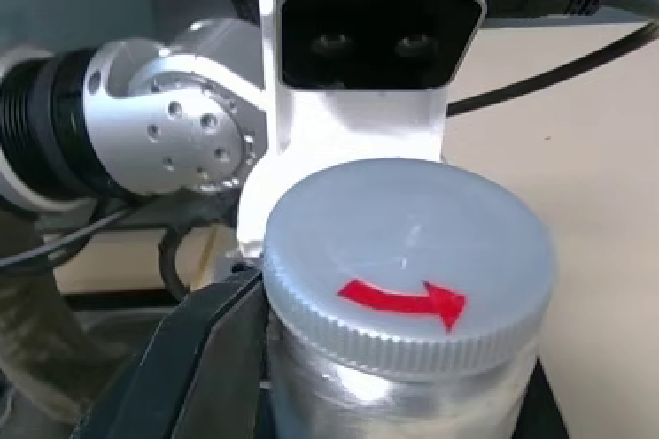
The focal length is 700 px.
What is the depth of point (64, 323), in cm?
107.4
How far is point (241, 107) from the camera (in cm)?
22.8
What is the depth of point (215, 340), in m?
0.094
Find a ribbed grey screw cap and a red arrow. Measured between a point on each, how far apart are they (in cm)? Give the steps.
Ribbed grey screw cap: at (406, 268), depth ≈ 12.0 cm
Red arrow: at (447, 303), depth ≈ 11.4 cm
Gap across the image ≈ 0.9 cm
Depth gap = 12.0 - 11.4 = 0.6 cm
Total distance = √(gap across the image² + depth gap²) = √(0.9² + 0.6²) = 1.1 cm
